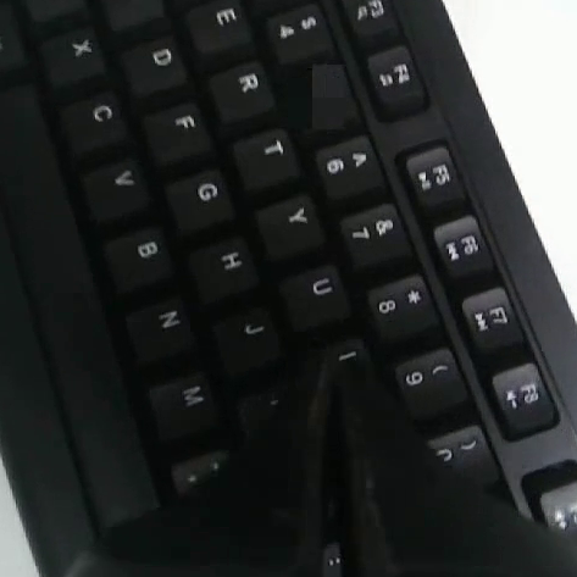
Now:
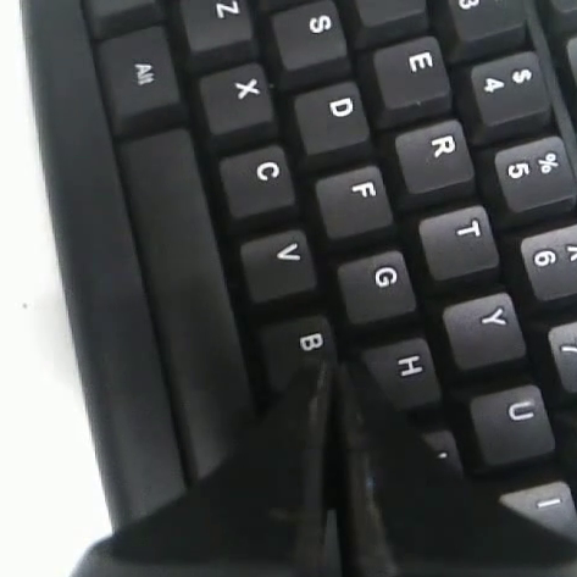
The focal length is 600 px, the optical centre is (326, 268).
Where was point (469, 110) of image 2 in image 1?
[268, 54]
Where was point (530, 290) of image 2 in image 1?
[325, 193]
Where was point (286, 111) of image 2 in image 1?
[115, 64]
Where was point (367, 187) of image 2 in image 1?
[188, 120]
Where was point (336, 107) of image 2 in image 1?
[158, 58]
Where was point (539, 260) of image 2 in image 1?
[331, 167]
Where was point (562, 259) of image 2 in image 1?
[349, 164]
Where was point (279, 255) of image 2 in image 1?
[117, 182]
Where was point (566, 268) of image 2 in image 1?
[353, 172]
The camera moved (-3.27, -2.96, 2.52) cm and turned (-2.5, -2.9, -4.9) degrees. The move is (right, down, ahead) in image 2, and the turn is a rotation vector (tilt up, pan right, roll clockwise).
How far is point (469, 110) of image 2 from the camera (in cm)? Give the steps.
Match in image 1: (268, 54)
Lens distortion: small
Without the rotation = (268, 54) rotated by (2.5, 2.9, 4.9) degrees = (318, 22)
Parallax in x = 318 - 469 = -151 px
Pixels from centre = 318 - 326 = -8 px
Depth = (focal length * move right - pixels from centre * move ahead) / parallax = (600 * (-3.27) - (-8) * 2.52) / (-151) = (-1962 - (-20.16)) / (-151) = -1941.84 / (-151) = 12.9 cm
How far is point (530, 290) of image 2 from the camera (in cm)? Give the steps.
Match in image 1: (325, 193)
Lens distortion: small
Without the rotation = (325, 193) rotated by (2.5, 2.9, 4.9) degrees = (363, 168)
Parallax in x = 363 - 530 = -167 px
Pixels from centre = 363 - 326 = 37 px
Depth = (focal length * move right - pixels from centre * move ahead) / parallax = (600 * (-3.27) - 37 * 2.52) / (-167) = (-1962 - 93.24) / (-167) = -2055.24 / (-167) = 12.3 cm
